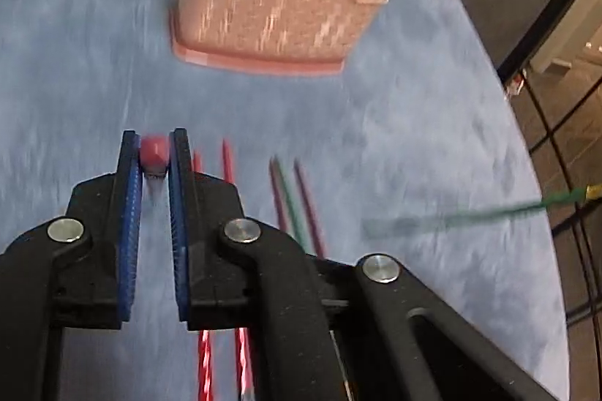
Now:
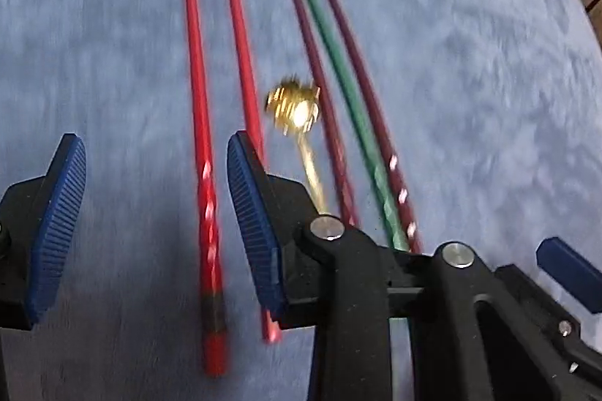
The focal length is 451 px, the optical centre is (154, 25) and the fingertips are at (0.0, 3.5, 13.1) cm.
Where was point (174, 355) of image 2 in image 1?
out of view
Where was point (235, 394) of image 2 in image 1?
out of view
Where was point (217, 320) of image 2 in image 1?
out of view
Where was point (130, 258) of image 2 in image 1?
[151, 388]
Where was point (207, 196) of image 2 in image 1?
[205, 349]
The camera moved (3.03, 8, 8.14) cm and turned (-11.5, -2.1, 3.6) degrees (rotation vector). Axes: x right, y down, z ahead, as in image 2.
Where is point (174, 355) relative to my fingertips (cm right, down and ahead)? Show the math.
Match in image 1: out of view, so can't triangulate
Estimated depth ≈ 15.2 cm
Right of the camera ≈ 0.9 cm
Down from the camera ≈ 13.8 cm
From the fingertips = (right, down, depth) - fingertips = (0.9, 13.8, 15.2) - (0.0, 3.5, 13.1) = (0.9, 10.3, 2.1) cm
Is that point where the fingertips would close? no
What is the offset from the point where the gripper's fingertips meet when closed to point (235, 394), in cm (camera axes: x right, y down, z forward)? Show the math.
Match in image 1: out of view, so can't triangulate
Estimated depth ≈ 14.2 cm
Right of the camera ≈ 3.5 cm
Down from the camera ≈ 15.7 cm
From the fingertips = (right, down, depth) - fingertips = (3.5, 15.7, 14.2) - (0.0, 3.5, 13.1) = (3.5, 12.2, 1.1) cm
Is that point where the fingertips would close? no
